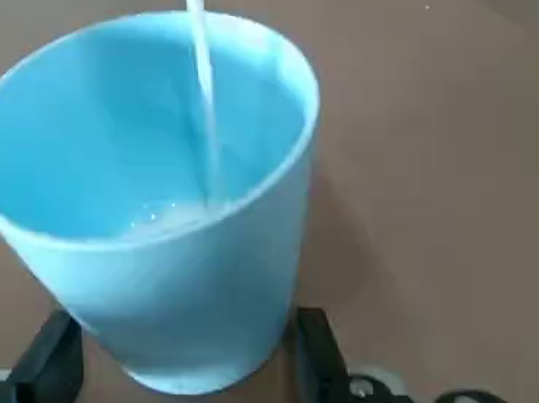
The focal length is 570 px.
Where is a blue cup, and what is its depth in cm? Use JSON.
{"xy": [83, 159], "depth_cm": 15.5}
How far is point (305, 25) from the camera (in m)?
0.290
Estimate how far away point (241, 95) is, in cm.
14.9
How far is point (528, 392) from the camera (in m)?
0.145
